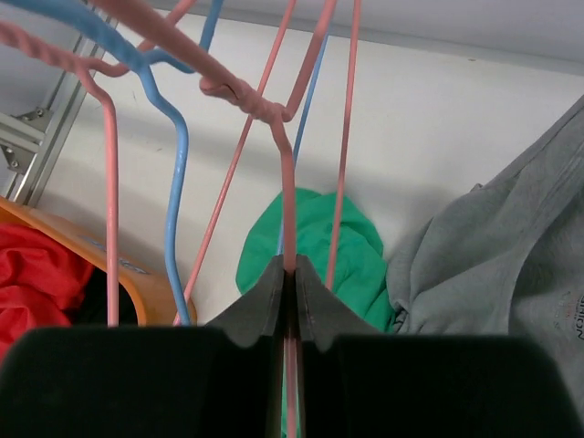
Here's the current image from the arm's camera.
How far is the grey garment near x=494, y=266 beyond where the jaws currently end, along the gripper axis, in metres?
0.067 metres
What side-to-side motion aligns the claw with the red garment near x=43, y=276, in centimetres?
left: 29.4 centimetres
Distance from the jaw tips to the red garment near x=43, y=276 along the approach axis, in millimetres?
135 millimetres
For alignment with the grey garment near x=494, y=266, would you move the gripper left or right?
right
